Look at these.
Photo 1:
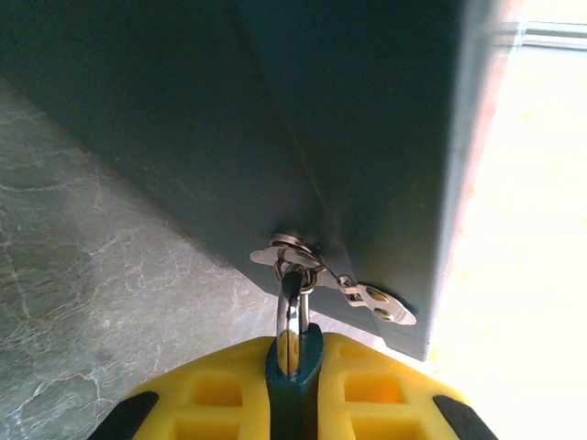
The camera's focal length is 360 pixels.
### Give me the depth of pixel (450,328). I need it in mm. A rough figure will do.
597 mm.

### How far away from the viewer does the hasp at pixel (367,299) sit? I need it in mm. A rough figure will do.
85 mm.

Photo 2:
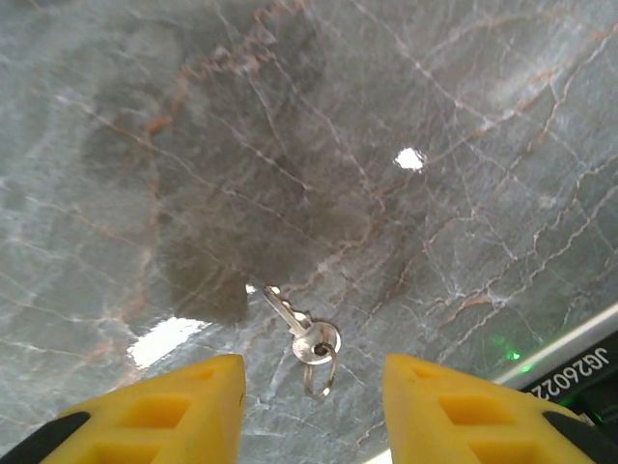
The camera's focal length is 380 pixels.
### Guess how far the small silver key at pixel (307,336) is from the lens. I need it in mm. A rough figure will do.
109 mm.

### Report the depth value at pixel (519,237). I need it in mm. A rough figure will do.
105 mm.

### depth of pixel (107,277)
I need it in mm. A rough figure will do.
94 mm.

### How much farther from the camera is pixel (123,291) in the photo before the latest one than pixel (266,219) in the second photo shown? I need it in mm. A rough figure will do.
21 mm.

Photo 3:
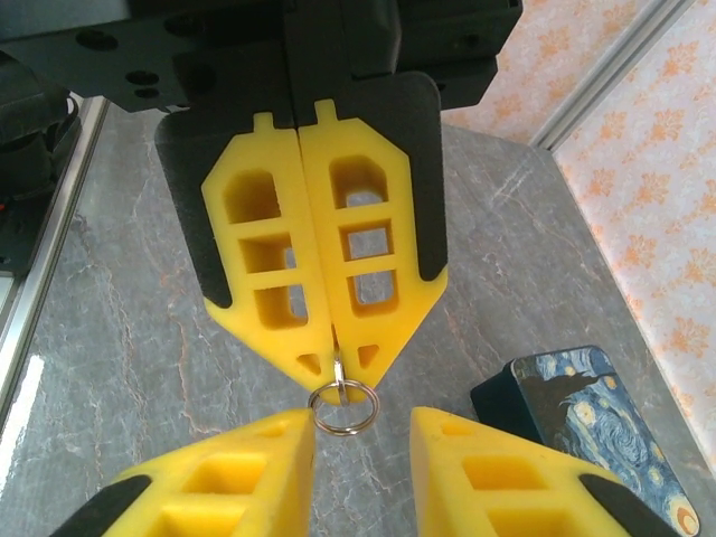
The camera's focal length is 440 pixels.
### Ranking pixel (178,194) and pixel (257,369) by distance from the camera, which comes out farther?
Pixel (257,369).

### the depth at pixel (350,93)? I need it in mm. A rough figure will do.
78 mm.

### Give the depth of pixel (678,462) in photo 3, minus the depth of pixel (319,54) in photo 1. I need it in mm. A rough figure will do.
463 mm.

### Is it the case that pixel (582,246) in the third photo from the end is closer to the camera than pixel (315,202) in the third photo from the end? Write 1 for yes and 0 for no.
0

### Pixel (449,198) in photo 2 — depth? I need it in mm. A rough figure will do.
98 mm.

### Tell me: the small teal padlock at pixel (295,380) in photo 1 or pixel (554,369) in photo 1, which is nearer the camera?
The small teal padlock at pixel (295,380) in photo 1.

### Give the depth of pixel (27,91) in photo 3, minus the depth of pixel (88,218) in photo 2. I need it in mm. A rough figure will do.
223 mm.

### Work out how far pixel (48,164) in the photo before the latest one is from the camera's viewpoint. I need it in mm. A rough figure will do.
82 mm.

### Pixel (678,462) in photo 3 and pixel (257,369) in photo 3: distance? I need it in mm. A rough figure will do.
490 mm.

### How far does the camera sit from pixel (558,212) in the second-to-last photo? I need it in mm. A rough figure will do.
104 mm.

